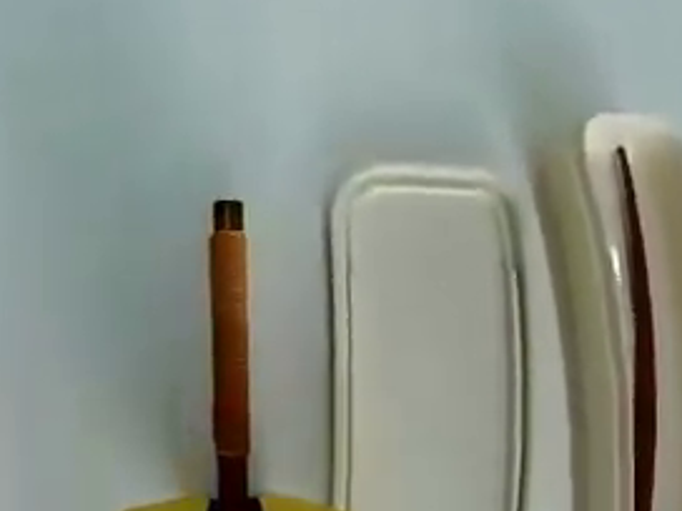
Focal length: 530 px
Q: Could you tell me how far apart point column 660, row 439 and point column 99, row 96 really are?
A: Around 20.2 centimetres.
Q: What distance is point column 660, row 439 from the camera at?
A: Around 14.1 centimetres.
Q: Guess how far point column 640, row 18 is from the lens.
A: Around 19.1 centimetres.
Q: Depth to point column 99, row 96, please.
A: Around 13.5 centimetres.
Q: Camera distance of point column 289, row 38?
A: Around 15.0 centimetres.
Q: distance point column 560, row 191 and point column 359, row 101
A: Around 6.6 centimetres.
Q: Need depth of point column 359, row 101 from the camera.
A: Around 15.0 centimetres.
